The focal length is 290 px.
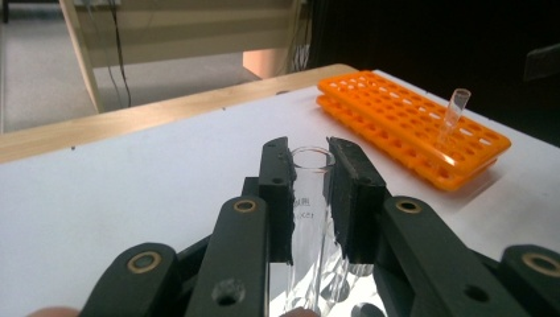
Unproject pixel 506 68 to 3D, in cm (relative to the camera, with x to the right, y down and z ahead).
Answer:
(72.9, -29.2, 91.4)

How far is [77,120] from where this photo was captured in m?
0.409

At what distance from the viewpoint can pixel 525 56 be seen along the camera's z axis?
0.868 meters

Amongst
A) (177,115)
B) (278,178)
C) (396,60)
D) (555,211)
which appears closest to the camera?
(278,178)

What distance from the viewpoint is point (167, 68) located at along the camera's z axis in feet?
7.333

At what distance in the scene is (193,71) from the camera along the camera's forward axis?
2.224 metres

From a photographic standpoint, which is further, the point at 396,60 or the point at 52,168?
the point at 396,60

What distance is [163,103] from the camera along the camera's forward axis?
0.473 m

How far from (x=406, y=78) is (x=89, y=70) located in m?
1.444

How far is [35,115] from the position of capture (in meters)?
1.585

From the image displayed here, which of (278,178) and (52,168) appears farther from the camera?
(52,168)

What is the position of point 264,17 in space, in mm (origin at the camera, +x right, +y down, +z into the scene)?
(-89, -831, 1686)

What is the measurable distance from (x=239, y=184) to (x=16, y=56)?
2.859 metres

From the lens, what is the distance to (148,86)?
195.4cm

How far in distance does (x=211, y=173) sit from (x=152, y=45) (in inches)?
54.07

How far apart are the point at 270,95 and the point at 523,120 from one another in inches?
34.57

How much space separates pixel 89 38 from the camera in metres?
1.264

